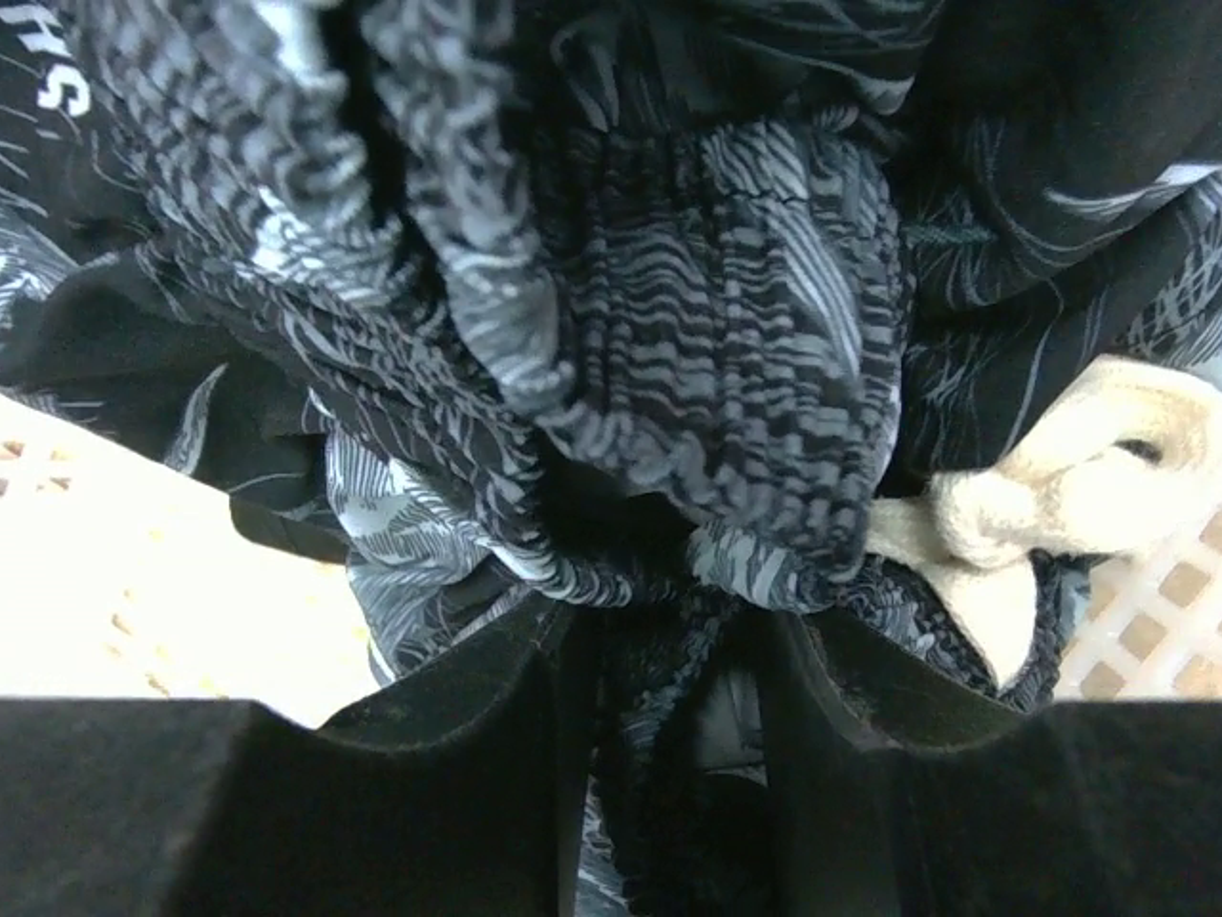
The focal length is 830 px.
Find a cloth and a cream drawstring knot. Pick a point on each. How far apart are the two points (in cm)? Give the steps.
Cloth: at (568, 285), depth: about 7.4 cm
Cream drawstring knot: at (1074, 497), depth: about 10.0 cm
Difference across the image: about 6.1 cm
Depth difference = 10.0 - 7.4 = 2.6 cm
Straight-line distance = sqrt(difference across the image^2 + depth difference^2) = sqrt(6.1^2 + 2.6^2) = 6.6 cm
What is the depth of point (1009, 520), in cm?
10.4
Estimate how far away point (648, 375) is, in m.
0.077
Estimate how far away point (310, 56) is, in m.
0.056
